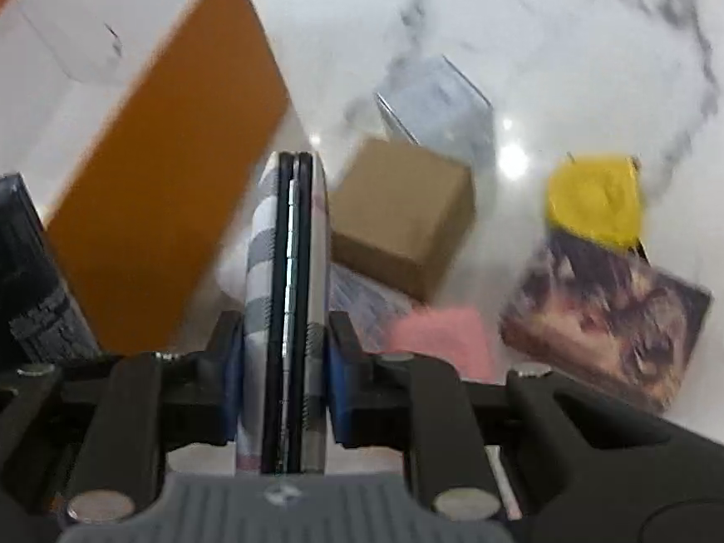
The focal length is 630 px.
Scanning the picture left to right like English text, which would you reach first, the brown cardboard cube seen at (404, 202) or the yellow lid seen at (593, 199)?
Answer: The brown cardboard cube.
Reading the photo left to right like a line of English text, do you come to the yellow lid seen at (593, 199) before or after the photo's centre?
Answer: After.
